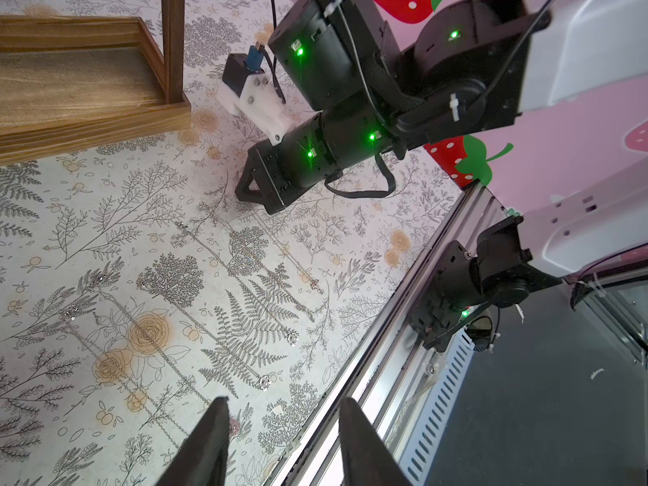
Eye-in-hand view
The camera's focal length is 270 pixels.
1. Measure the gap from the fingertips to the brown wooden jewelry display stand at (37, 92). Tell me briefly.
Distance is 17.3 inches.
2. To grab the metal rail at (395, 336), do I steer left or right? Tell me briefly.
Right, as far as I can tell.
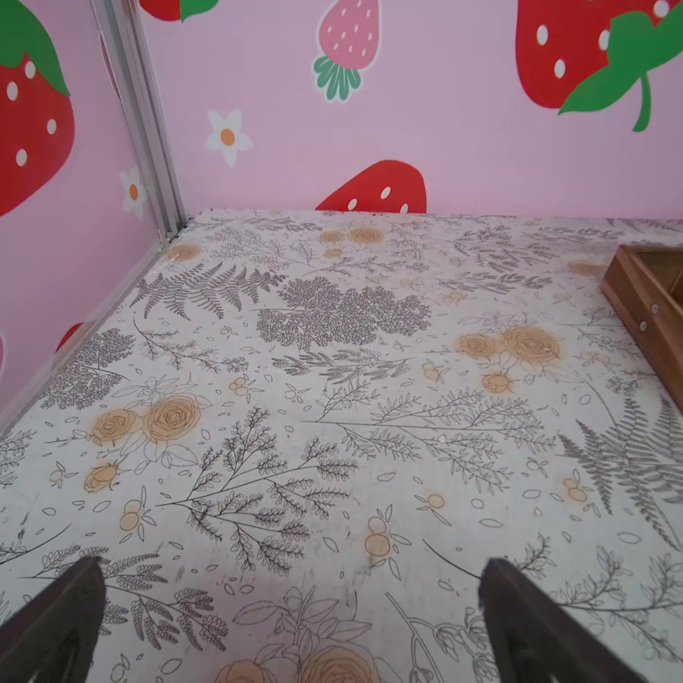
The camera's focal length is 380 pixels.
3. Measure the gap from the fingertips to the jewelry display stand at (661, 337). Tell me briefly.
Distance is 11.7 inches.
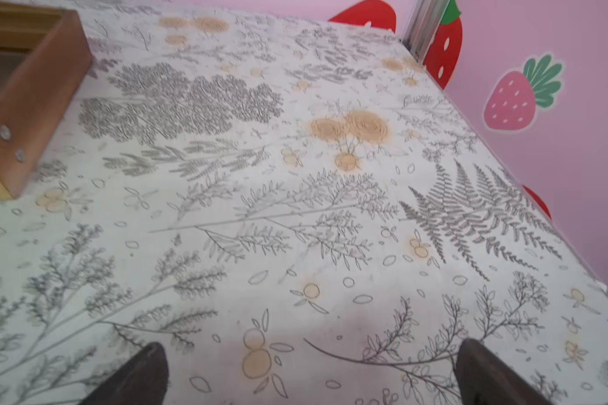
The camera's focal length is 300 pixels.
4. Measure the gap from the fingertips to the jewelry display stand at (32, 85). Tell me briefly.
Distance is 8.6 inches.
